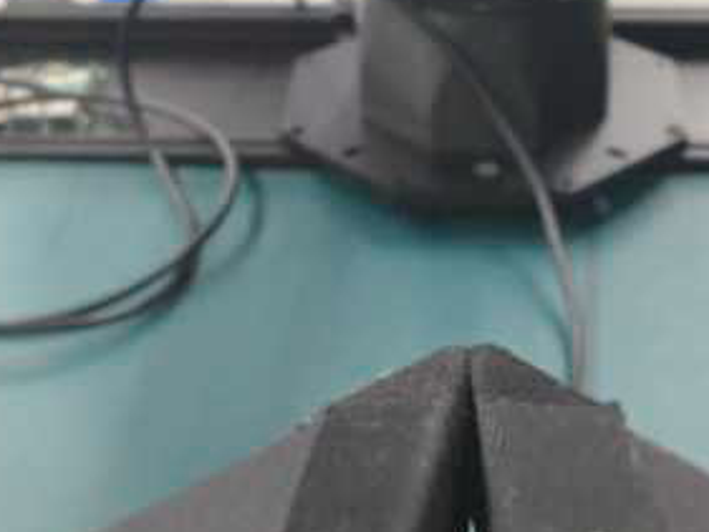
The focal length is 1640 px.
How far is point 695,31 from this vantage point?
3.004 feet

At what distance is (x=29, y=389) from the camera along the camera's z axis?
2.222ft

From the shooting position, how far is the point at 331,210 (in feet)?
2.678

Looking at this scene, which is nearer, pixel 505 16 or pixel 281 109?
pixel 505 16

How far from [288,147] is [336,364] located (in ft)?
0.569

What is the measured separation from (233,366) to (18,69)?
32.6 cm

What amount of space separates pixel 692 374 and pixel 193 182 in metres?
0.291

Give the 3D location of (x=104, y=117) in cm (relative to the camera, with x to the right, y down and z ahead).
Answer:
(-13.3, -7.9, 90.0)

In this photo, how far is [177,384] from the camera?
2.230 ft

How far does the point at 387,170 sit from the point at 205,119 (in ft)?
0.496

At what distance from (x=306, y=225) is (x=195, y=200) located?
0.060m

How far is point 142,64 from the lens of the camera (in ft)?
3.142

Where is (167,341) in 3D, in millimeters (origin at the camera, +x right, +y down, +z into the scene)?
(-79, 33, 708)

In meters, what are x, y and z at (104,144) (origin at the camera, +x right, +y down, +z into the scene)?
(-0.129, -0.062, 0.868)

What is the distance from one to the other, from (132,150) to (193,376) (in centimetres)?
21.3

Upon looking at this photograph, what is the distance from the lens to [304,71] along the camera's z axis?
0.875m

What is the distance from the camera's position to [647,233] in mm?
776

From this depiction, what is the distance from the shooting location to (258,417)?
0.661 m

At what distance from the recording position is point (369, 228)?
800 millimetres
